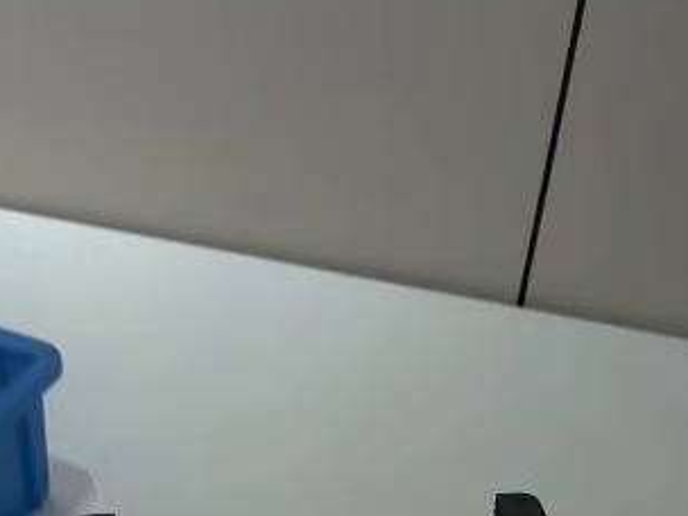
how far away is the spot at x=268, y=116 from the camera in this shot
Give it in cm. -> about 55.7 cm
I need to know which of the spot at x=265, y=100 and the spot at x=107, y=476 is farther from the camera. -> the spot at x=265, y=100
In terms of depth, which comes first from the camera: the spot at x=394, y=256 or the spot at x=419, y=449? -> the spot at x=419, y=449
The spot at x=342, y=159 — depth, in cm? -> about 55.6 cm
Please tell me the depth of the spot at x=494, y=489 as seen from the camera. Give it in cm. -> about 40.8 cm
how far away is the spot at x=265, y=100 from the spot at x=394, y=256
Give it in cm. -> about 12.7 cm
